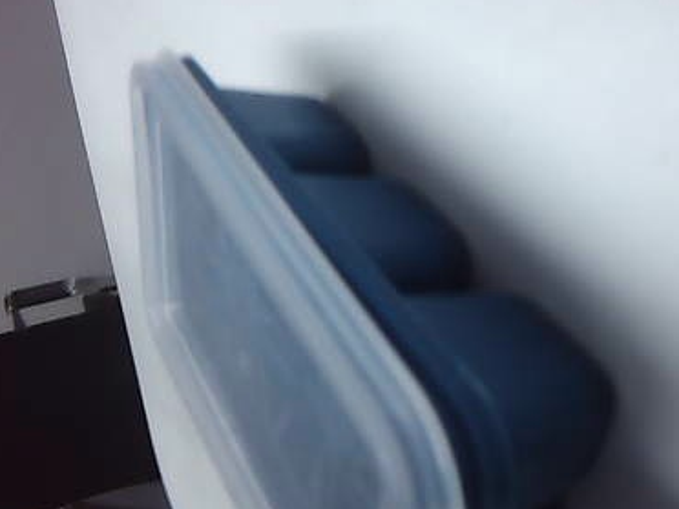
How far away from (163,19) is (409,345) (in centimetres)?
20.0

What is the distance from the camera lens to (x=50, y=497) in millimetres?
1921

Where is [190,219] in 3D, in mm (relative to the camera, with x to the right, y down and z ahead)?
(-28, -7, 162)

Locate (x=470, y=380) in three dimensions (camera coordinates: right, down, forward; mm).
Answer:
(16, 16, 101)

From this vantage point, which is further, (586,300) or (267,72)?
(267,72)

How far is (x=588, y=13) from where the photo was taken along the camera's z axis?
0.105 meters

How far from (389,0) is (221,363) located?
0.074m

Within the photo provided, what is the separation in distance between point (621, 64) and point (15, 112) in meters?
2.800

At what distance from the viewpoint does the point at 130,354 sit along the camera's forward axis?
193.3cm

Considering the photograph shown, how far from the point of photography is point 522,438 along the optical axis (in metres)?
0.100

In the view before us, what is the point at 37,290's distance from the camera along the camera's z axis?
2162mm

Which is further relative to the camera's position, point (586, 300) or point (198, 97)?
point (198, 97)

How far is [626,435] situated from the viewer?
0.367ft

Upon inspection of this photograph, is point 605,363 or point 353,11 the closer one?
point 605,363

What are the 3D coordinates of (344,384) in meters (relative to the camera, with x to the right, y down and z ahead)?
(0.001, 0.017, 0.108)

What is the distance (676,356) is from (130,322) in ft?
1.293

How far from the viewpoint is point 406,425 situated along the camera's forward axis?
9.8 cm

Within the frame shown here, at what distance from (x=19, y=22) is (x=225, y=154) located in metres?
2.734

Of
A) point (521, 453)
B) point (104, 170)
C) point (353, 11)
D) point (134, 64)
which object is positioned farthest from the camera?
point (104, 170)

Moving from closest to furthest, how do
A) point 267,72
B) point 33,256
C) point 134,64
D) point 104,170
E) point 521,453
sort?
point 521,453, point 267,72, point 134,64, point 104,170, point 33,256

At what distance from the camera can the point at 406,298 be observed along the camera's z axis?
11.8 cm

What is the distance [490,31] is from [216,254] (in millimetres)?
62

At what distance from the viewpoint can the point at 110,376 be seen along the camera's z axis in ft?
6.315
